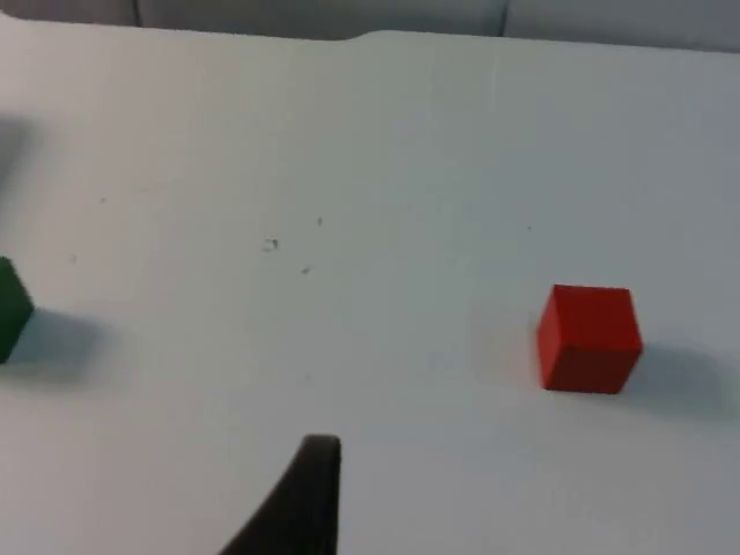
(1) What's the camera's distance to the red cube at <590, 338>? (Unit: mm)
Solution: 431 millimetres
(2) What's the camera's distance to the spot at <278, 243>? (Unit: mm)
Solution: 548 millimetres
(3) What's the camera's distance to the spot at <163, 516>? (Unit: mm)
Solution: 402 millimetres
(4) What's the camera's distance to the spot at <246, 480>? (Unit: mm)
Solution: 418 millimetres
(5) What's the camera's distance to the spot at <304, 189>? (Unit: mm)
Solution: 592 millimetres
